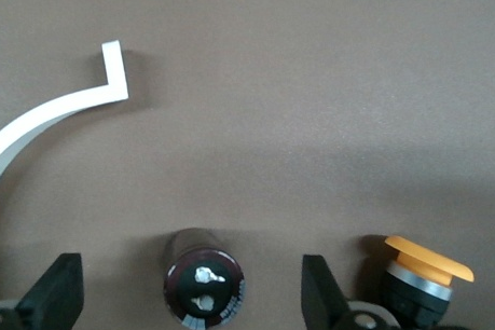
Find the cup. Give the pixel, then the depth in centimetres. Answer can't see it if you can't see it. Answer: can't see it
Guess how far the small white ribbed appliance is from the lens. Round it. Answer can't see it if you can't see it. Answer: can't see it
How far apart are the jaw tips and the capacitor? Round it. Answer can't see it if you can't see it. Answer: approximately 2 cm
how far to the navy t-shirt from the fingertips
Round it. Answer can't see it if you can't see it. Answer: can't see it
